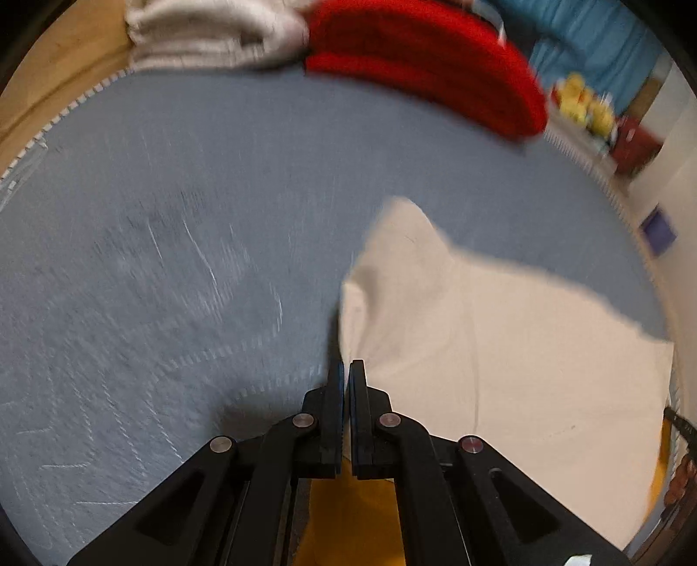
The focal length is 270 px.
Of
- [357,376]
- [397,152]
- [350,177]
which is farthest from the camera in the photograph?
[397,152]

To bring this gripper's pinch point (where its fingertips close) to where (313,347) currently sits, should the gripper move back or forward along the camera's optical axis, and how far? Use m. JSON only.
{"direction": "forward", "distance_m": 0.041}

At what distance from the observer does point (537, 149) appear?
1.928 ft

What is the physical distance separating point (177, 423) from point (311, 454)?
11.3 cm

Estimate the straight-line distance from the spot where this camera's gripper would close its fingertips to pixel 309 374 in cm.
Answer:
4.3

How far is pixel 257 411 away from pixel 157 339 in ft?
0.275

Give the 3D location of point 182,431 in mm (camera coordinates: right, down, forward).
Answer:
(-100, 83, 125)

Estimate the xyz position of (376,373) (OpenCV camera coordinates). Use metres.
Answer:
(0.017, 0.046, 0.152)

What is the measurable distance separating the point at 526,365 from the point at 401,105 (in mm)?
495

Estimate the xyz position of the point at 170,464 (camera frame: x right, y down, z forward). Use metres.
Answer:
(-0.107, 0.103, 0.112)

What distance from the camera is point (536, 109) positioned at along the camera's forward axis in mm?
366

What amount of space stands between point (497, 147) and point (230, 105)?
52.5 cm

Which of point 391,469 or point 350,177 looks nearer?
point 391,469

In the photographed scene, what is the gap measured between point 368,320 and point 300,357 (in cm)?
4.9

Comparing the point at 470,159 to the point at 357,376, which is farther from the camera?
the point at 470,159

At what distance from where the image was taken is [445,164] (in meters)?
0.332

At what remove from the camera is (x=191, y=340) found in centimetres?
15.3

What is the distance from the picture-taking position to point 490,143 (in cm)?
45.0

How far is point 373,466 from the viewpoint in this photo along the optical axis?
6.5cm

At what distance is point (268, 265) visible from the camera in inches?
7.55

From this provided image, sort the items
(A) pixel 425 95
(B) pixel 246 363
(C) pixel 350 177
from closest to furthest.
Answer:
(B) pixel 246 363 → (C) pixel 350 177 → (A) pixel 425 95

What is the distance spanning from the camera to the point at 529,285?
23.2 cm

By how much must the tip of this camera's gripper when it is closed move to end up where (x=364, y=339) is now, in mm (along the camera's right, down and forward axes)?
(10, -9, 25)

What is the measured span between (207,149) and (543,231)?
0.476m

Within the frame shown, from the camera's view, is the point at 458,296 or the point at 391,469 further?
the point at 458,296

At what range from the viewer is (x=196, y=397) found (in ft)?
0.451

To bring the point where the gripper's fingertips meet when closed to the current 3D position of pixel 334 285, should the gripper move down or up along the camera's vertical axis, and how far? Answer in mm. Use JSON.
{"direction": "up", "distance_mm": 42}
